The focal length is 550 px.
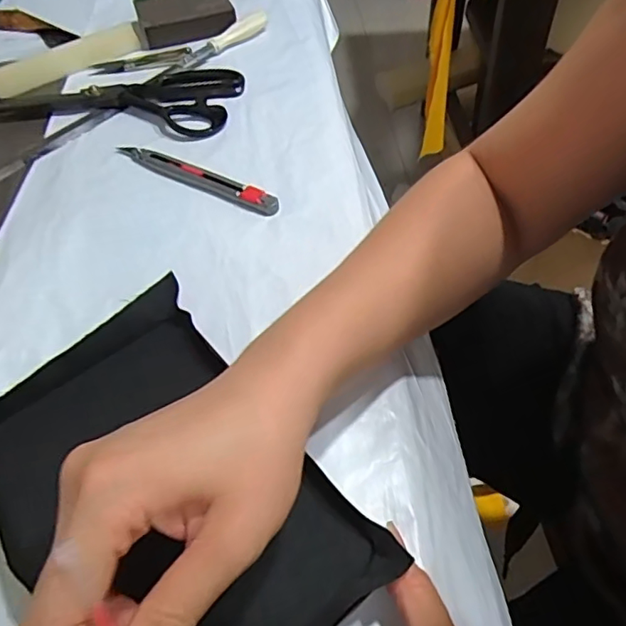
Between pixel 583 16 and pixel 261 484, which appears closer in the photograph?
pixel 261 484

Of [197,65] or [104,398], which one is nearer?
[104,398]

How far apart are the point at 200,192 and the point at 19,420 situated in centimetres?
21.4

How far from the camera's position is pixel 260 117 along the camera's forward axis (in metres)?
0.498

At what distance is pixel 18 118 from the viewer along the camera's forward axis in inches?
20.28

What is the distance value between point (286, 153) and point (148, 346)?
22.2 cm

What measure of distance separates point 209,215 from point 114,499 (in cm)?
27.9

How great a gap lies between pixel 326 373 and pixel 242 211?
21.5 centimetres

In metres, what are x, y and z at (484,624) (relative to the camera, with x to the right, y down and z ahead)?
(0.085, 0.153, 0.275)

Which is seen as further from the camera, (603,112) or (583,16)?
(583,16)

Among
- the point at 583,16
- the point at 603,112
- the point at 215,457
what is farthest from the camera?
the point at 583,16

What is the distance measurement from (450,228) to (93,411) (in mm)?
224

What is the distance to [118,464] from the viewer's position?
0.633 ft

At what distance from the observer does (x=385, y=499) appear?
0.294 meters

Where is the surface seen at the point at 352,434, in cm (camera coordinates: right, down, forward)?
(2.3, 6.8, 31.4)

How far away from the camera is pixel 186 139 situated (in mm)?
487

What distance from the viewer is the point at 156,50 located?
1.910ft

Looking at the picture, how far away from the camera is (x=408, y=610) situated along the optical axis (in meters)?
0.236

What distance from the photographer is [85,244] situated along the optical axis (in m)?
0.405

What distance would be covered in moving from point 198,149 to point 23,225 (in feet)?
0.492

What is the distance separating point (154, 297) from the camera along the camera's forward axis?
0.336 meters

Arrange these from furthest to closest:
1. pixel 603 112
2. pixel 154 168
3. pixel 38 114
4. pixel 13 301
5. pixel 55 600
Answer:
1. pixel 38 114
2. pixel 154 168
3. pixel 13 301
4. pixel 603 112
5. pixel 55 600

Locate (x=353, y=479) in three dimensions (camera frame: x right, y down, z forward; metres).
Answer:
(0.023, 0.089, 0.300)
